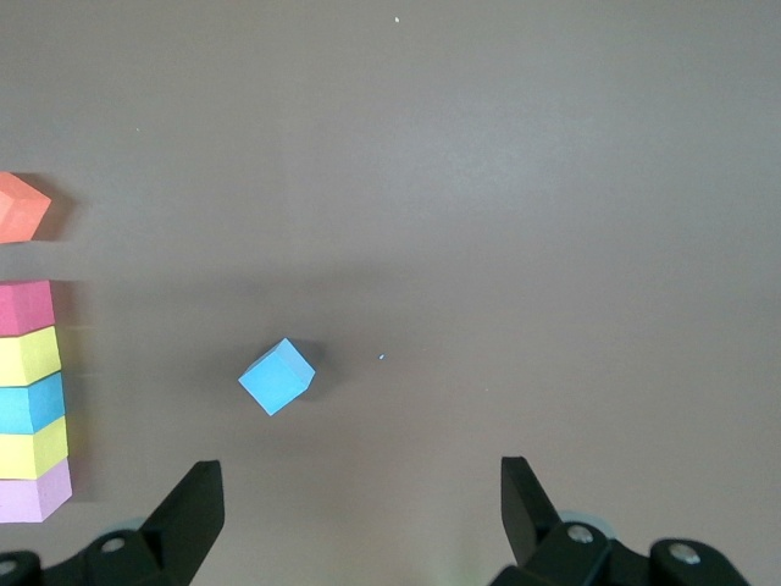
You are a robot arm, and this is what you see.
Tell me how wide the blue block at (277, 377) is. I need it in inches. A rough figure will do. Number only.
3
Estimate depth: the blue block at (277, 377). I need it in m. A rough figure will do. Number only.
0.56
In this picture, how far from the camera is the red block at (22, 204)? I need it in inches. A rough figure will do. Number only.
21
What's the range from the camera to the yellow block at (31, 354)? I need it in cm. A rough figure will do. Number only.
58
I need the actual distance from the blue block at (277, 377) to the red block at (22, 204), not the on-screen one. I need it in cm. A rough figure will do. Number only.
36
